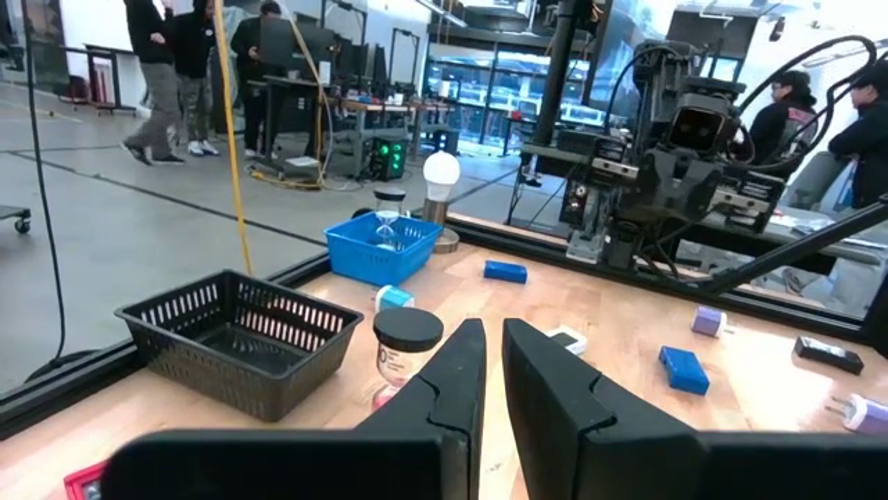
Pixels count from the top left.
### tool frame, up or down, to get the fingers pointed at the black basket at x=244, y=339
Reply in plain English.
Shift down.

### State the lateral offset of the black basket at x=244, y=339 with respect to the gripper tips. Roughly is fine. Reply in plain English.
197 millimeters left, approximately.

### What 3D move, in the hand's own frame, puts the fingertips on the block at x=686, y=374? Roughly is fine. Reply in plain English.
Go 226 millimeters right, 206 millimeters down and 281 millimeters forward.

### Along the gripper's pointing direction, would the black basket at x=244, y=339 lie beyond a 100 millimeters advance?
Yep

